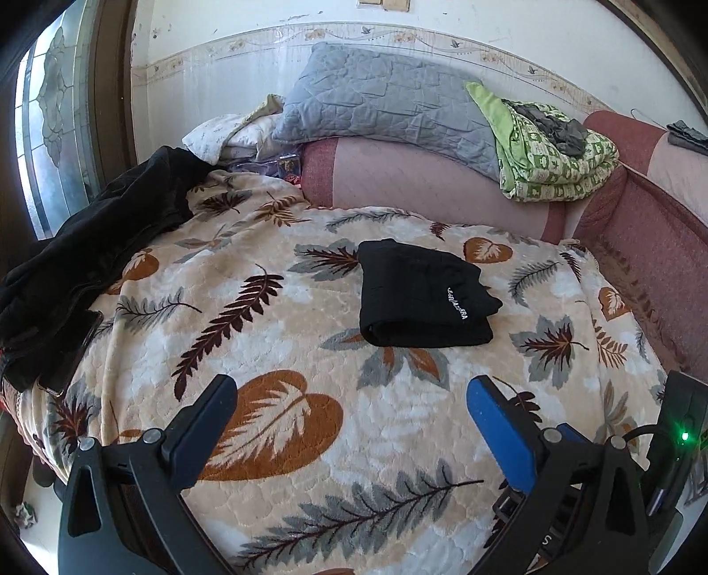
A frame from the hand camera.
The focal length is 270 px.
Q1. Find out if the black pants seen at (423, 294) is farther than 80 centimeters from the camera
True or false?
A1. false

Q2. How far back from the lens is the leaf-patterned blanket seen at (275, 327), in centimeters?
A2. 33.1 centimeters

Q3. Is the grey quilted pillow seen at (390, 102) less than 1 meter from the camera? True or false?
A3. true

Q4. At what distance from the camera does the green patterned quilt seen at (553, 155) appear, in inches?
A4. 18.0 inches

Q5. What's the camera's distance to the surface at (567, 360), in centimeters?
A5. 30.8 centimeters

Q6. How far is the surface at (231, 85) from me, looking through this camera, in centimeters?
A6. 70.9 centimeters

